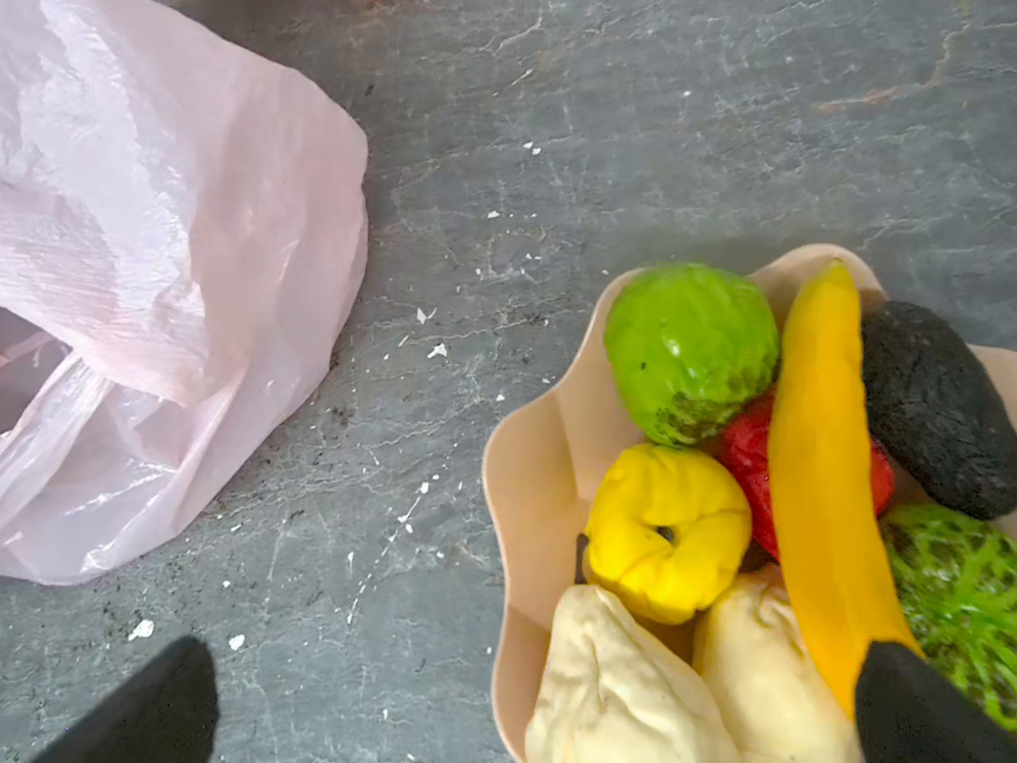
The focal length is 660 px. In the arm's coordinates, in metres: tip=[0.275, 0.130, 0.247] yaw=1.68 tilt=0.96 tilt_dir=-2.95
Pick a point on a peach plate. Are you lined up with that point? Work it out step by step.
Peach plate: pixel (558, 441)
Going straight down, the gripper lands at: (596, 672)
Error right in the image ≈ -0.018 m
Error up in the image ≈ 0.089 m
Image right, in the arm's axes = (cos(yaw), sin(yaw)) = (cos(1.68), sin(1.68)) = (-0.109, 0.994)
Image up, in the arm's axes = (-sin(yaw), cos(yaw)) = (-0.994, -0.109)
Move = error right · image right + error up · image up = -0.018 · (-0.109, 0.994) + 0.089 · (-0.994, -0.109) = (-0.087, -0.028) m
Goal = tip + move = (0.275, 0.130) + (-0.087, -0.028) = (0.188, 0.102) m
Distance to move = √((-0.087)² + (-0.028)²) = 0.091 m
Lined up (within 0.02 m)? 0.091 ≥ 0.02, so no
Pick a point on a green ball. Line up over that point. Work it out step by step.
Green ball: pixel (689, 338)
Going straight down, the gripper lands at: (596, 672)
Error right in the image ≈ 0.039 m
Error up in the image ≈ 0.108 m
Image right, in the arm's axes = (cos(yaw), sin(yaw)) = (cos(1.68), sin(1.68)) = (-0.109, 0.994)
Image up, in the arm's axes = (-sin(yaw), cos(yaw)) = (-0.994, -0.109)
Move = error right · image right + error up · image up = 0.039 · (-0.109, 0.994) + 0.108 · (-0.994, -0.109) = (-0.112, 0.027) m
Goal = tip + move = (0.275, 0.130) + (-0.112, 0.027) = (0.163, 0.157) m
Distance to move = √((-0.112)² + 0.027²) = 0.115 m
Lined up already (within 0.02 m)? 0.115 ≥ 0.02, so no
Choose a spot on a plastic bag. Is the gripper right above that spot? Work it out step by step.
Plastic bag: pixel (3, 216)
Going straight down, the gripper lands at: (596, 672)
Error right in the image ≈ -0.192 m
Error up in the image ≈ 0.124 m
Image right, in the arm's axes = (cos(yaw), sin(yaw)) = (cos(1.68), sin(1.68)) = (-0.109, 0.994)
Image up, in the arm's axes = (-sin(yaw), cos(yaw)) = (-0.994, -0.109)
Move = error right · image right + error up · image up = -0.192 · (-0.109, 0.994) + 0.124 · (-0.994, -0.109) = (-0.102, -0.204) m
Goal = tip + move = (0.275, 0.130) + (-0.102, -0.204) = (0.173, -0.074) m
Distance to move = √((-0.102)² + (-0.204)²) = 0.228 m
Lined up (within 0.02 m)? 0.228 ≥ 0.02, so no
